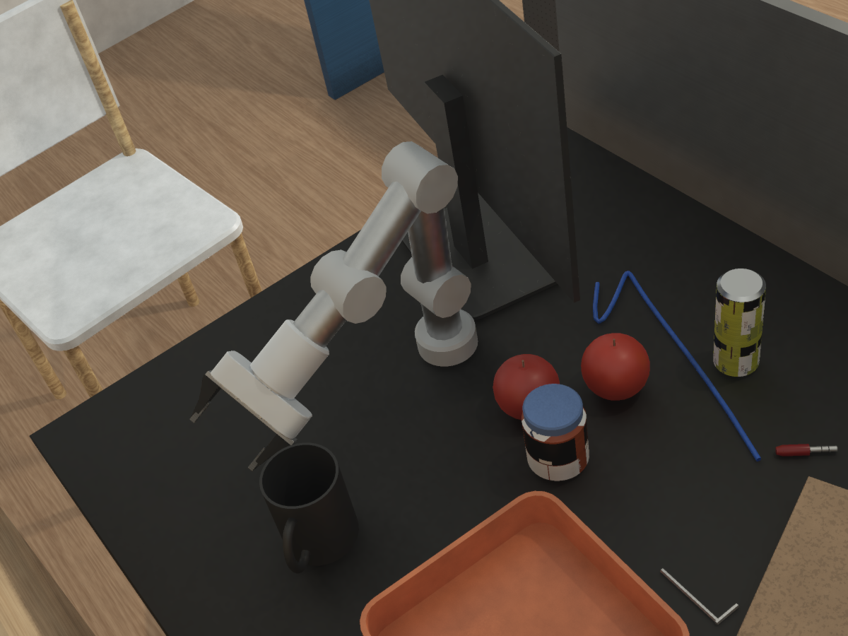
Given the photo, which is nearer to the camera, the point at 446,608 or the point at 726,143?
the point at 446,608

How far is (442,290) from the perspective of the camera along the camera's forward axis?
130.2 cm

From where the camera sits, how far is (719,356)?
4.262 feet

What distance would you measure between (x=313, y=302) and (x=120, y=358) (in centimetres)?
151.0

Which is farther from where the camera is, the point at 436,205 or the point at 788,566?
the point at 436,205

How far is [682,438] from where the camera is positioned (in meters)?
1.260

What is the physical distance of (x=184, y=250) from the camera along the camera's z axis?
2119 mm

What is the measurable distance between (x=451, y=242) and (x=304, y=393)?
309mm

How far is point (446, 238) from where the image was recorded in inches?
50.46

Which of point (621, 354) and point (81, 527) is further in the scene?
point (81, 527)

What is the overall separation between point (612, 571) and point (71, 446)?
0.697m

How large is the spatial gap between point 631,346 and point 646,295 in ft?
0.552

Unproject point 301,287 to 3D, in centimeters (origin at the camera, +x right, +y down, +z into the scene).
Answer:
(-17.0, -4.2, 153.7)

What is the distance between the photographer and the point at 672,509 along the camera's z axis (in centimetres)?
119.7

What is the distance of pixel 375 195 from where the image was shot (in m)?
2.886

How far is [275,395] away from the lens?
3.989 feet

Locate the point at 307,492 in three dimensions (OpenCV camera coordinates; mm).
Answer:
(-132, 197, 1256)
